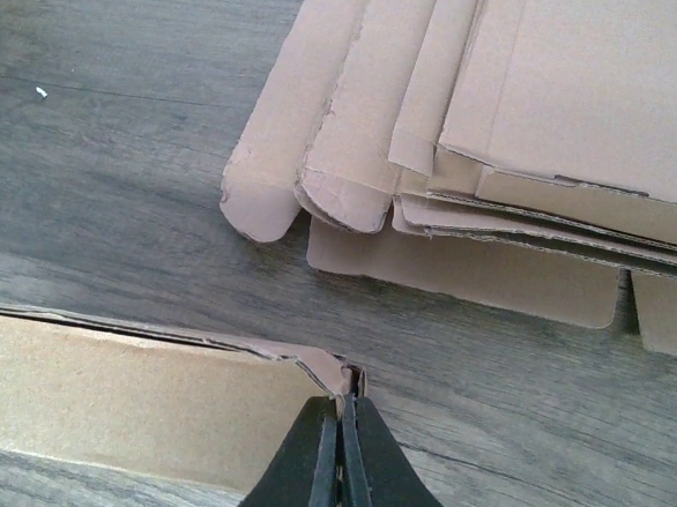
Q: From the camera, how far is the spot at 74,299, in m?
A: Approximately 0.265 meters.
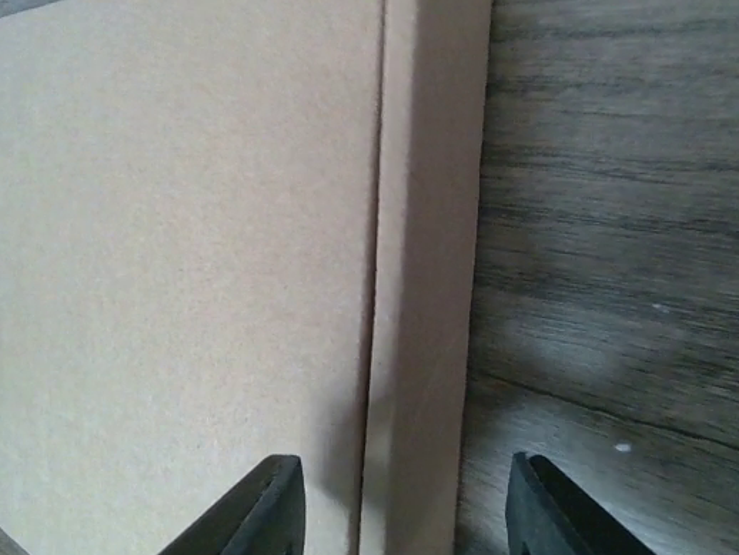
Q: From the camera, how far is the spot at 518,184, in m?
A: Approximately 0.110 meters.
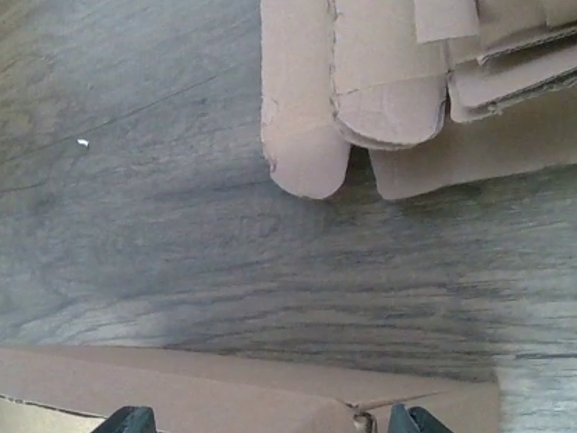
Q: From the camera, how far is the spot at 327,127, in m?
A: Approximately 0.299 meters.
